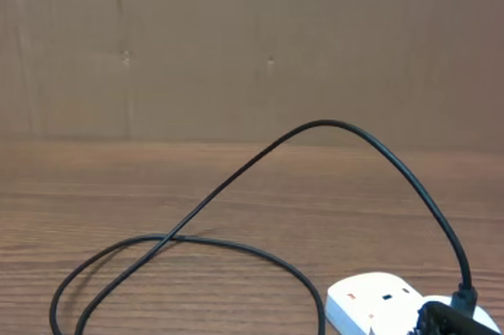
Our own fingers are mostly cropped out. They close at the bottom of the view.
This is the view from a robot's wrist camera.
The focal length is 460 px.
<question>From the wrist camera view, how far is the white power strip from the fingertips (cm)? A rough figure will do.</question>
<answer>26</answer>
